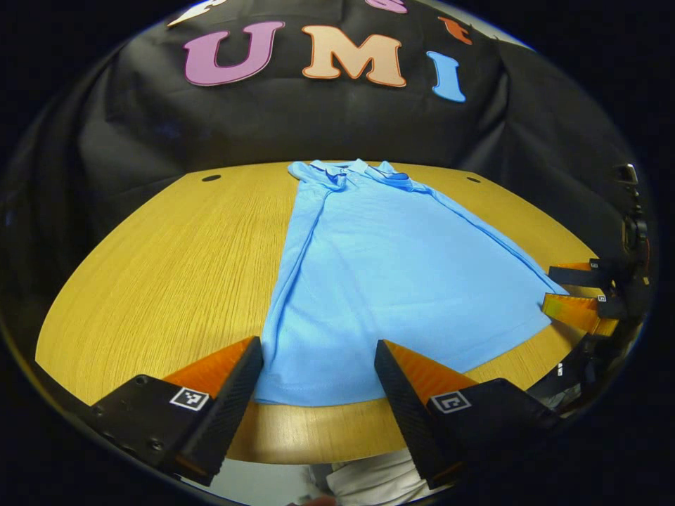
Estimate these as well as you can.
[request] Measure the straight-line distance from the blue shirt at (391, 281) to point (375, 204). Use a full sentence.
[reply] As the crow flies, the blue shirt at (391, 281) to point (375, 204) is 20.9cm.
[request] From the viewpoint of this shot, is the bench at (166, 281) under 30cm away?
[reply] Yes
[request] How far does the camera sit from the blue shirt at (391, 281)? Use a full sentence.
[reply] The blue shirt at (391, 281) has a depth from the camera of 21.4cm.
[request] depth from camera for point (282, 263)
Use a full sentence.
[reply] The depth of point (282, 263) is 22.7cm.
[request] Let me know the depth of point (381, 306). Use a full sentence.
[reply] In camera coordinates, point (381, 306) has a depth of 18.7cm.
